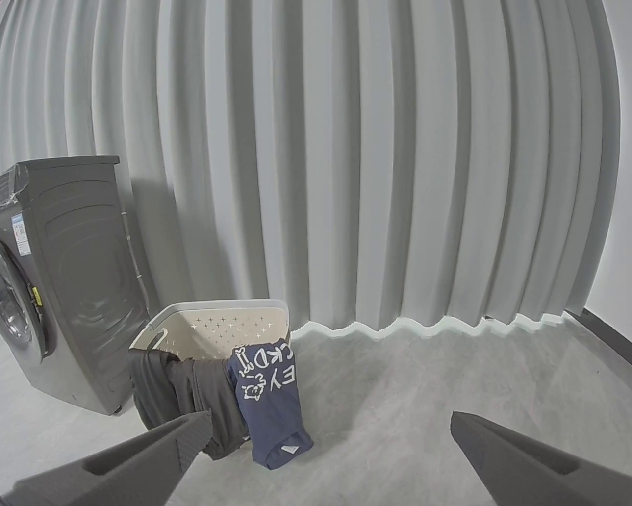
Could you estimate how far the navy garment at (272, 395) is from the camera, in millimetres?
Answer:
Somewhere near 449 mm.
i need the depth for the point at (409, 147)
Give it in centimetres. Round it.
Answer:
91 cm or so.
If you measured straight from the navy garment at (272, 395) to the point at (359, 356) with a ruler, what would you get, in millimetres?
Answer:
About 588 mm.
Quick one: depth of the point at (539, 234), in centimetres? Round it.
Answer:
The depth is 94 cm.
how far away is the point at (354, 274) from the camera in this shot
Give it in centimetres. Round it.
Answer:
Somewhere near 107 cm.
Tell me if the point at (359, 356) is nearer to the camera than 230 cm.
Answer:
Yes
